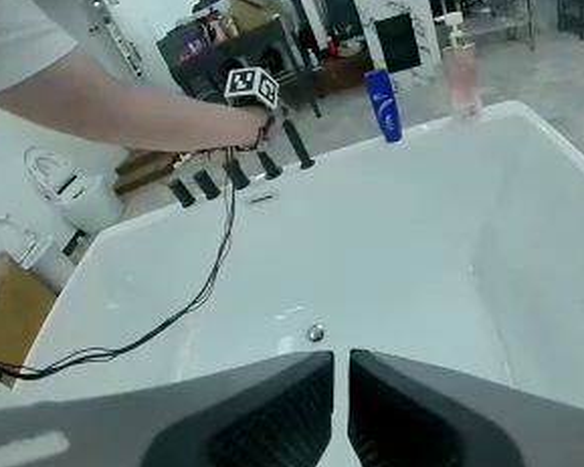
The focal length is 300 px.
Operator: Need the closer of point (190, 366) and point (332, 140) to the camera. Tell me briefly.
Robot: The nearer one is point (190, 366).
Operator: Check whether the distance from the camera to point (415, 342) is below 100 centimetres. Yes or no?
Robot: yes
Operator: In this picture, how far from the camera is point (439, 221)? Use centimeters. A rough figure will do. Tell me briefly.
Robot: Looks like 77 centimetres.
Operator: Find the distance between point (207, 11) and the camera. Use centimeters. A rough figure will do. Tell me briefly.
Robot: Maybe 292 centimetres.
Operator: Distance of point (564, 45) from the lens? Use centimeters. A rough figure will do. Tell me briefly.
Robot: It's 172 centimetres away.
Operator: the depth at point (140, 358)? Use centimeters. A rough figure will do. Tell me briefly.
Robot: Roughly 105 centimetres from the viewpoint.
